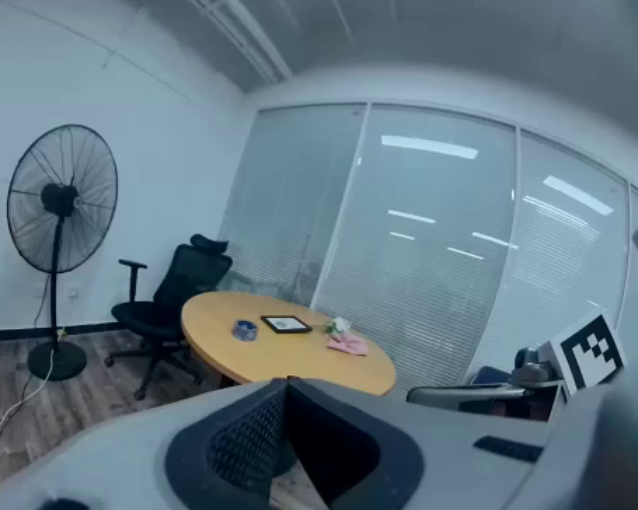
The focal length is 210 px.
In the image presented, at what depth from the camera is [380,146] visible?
4.754ft

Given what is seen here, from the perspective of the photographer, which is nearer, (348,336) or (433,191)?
(348,336)

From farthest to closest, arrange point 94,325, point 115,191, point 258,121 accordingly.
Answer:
point 258,121
point 94,325
point 115,191

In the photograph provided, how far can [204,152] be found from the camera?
1.609 metres

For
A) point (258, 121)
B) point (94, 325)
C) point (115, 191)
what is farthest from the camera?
point (258, 121)

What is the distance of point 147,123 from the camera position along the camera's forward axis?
3.762 feet

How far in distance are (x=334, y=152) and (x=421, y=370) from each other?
161.6 cm

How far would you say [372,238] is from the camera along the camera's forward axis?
1.396 m

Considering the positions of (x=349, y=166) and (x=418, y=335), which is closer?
(x=418, y=335)

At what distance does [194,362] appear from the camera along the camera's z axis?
1.339 meters

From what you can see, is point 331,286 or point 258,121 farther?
point 258,121

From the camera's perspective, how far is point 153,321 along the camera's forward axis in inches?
38.43

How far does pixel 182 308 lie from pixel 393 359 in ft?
4.011

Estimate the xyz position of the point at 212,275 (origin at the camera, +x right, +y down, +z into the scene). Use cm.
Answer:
(-83.5, 15.3, 152.2)

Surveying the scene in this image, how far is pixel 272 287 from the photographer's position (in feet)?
5.333

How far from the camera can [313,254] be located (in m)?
1.534

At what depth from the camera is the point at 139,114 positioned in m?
1.072

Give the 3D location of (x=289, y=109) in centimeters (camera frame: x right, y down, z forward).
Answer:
(-22.1, -133.8, 175.6)

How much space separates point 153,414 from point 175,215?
6.198 feet

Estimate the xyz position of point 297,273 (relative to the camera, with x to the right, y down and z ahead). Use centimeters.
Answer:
(-15.3, 14.0, 156.1)

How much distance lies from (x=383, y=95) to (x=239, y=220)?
62.23 inches

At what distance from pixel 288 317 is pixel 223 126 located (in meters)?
1.835

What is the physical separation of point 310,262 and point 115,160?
1.615 meters
